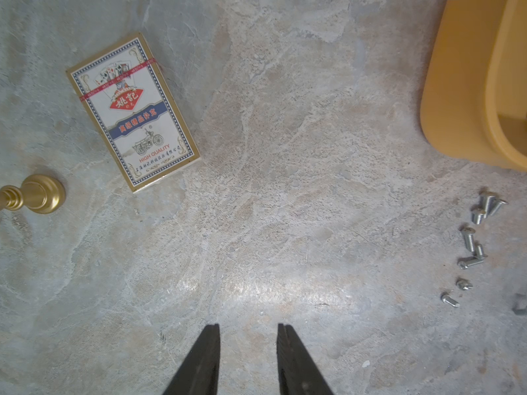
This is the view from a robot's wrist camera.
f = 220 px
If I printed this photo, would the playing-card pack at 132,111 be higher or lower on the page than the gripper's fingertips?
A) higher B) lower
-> A
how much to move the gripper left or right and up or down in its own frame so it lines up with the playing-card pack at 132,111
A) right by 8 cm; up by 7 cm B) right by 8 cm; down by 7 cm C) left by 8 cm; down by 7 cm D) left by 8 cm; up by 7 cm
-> D
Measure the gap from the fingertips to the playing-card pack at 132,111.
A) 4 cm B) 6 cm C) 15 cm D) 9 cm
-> C
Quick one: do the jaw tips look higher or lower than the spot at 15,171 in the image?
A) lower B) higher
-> A
